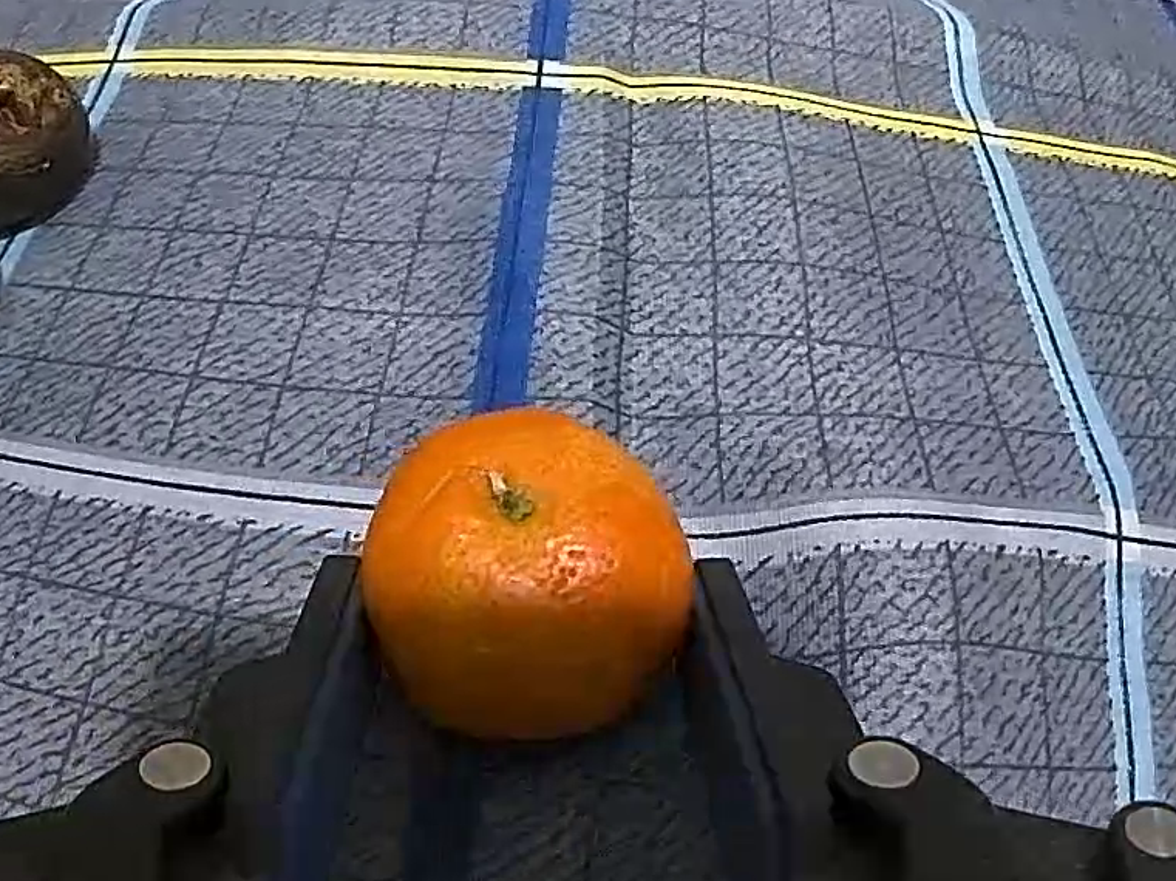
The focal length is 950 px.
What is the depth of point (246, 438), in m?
0.15
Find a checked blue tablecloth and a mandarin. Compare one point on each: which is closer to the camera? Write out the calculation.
Checked blue tablecloth: at (842, 252), depth ≈ 17.2 cm
Mandarin: at (529, 572), depth ≈ 9.9 cm
Compare the depths: 9.9 < 17.2
Closer: mandarin
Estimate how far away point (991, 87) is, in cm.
21.1
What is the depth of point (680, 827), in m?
0.11
